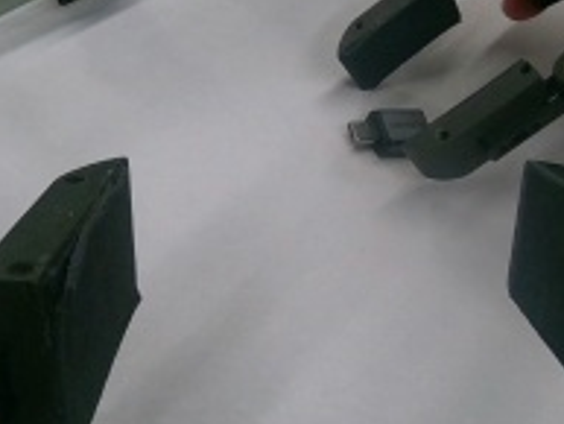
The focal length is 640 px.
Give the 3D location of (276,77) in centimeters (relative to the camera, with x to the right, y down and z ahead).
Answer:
(-0.2, -4.4, 20.7)

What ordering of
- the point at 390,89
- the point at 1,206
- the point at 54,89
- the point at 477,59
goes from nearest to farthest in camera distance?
the point at 1,206 < the point at 54,89 < the point at 390,89 < the point at 477,59

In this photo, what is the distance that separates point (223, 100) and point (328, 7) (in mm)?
66

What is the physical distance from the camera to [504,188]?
20.9 centimetres

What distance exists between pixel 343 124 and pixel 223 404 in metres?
0.098

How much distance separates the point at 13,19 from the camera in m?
0.190

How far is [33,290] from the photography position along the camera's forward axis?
2.66 inches

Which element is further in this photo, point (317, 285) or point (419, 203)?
point (419, 203)

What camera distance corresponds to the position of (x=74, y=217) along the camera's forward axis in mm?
82

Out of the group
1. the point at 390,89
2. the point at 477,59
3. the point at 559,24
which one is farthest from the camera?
the point at 559,24

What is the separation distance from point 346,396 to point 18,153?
0.105 m

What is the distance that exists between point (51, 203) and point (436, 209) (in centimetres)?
13.5

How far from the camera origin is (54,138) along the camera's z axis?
172 mm

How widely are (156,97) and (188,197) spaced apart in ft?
0.118

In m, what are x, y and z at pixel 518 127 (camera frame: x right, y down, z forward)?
(0.065, -0.023, 0.176)

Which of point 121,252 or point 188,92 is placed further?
point 188,92

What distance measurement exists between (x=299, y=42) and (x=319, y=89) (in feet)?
0.070

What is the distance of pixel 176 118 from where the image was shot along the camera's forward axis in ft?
0.614

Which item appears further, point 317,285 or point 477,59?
point 477,59

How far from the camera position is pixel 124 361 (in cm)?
14.6

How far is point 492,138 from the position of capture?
177 millimetres

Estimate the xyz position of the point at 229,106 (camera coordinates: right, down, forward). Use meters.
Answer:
(-0.016, -0.033, 0.195)

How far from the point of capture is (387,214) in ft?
0.623
